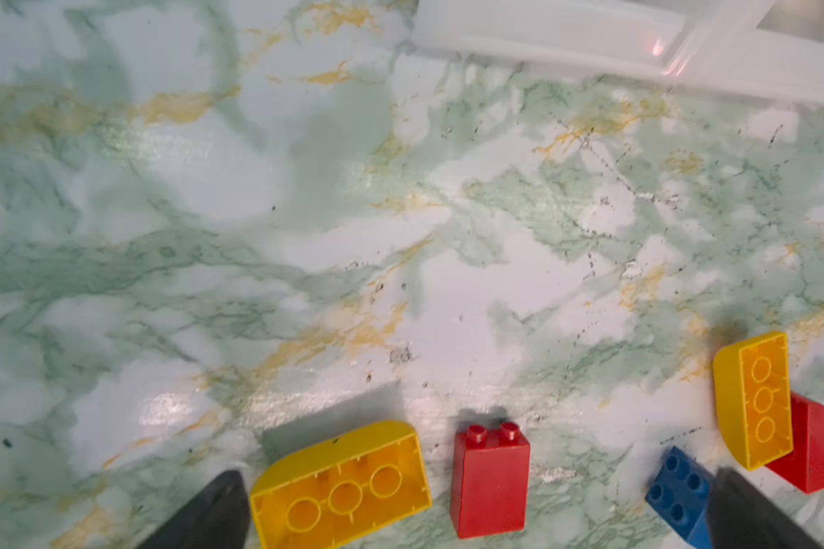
**Question:** Which horizontal direction in the camera image points from the small red two-stud plastic brick at <491, 456> toward the blue two-stud brick at <677, 495>: right or left?
[1] left
[2] right
**Answer:** 2

**Question:** If the wrist rolled 180 degrees so the camera is upside down, would the blue two-stud brick at <677, 495> show up to the left or right of the yellow brick at <347, 486>?
[1] left
[2] right
**Answer:** 1

**Question:** So that the arms' paths don't cross, which object should the right-hand arm in the image handle, the small red two-stud plastic brick at <491, 456> or the yellow brick at <347, 486>?
[1] the small red two-stud plastic brick
[2] the yellow brick
**Answer:** 1

